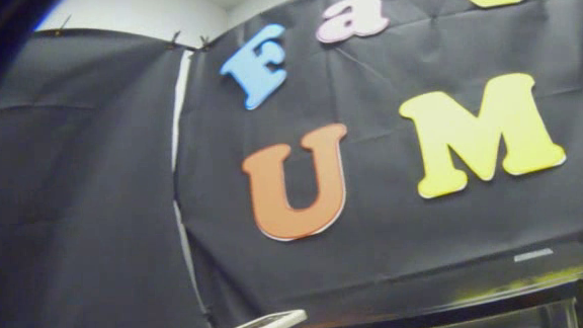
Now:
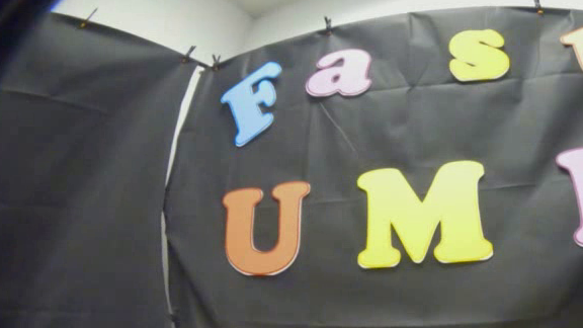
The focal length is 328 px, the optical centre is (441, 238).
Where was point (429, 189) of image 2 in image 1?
[482, 104]
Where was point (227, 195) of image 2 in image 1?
[247, 160]
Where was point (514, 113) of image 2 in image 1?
[546, 29]
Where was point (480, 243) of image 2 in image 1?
[550, 148]
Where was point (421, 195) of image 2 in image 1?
[475, 111]
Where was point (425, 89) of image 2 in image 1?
[448, 18]
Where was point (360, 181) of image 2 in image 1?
[403, 110]
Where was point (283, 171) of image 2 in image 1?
[310, 120]
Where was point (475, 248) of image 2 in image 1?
[546, 154]
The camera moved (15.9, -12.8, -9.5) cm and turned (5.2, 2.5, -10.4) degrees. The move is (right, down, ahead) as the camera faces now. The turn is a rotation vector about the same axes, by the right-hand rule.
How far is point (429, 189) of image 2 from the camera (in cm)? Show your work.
In image 1: (482, 104)
Lens distortion: too large to triangulate
Depth ≈ 86.2 cm
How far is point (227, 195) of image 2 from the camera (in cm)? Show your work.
In image 1: (247, 160)
Lens distortion: too large to triangulate
Depth ≈ 92.2 cm
